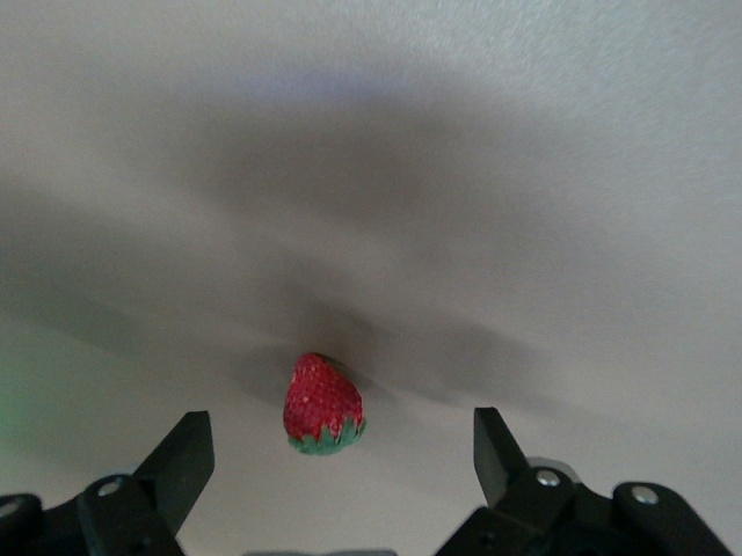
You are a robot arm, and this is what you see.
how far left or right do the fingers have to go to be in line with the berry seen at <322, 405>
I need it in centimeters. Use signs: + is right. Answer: -0.8
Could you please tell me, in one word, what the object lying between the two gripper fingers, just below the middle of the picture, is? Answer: Strawberry
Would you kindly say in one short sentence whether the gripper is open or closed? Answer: The gripper is open.
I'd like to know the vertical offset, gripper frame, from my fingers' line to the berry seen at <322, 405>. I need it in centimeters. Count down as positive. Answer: -1.5
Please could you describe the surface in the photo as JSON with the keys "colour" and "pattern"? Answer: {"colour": "light grey", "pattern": "plain"}
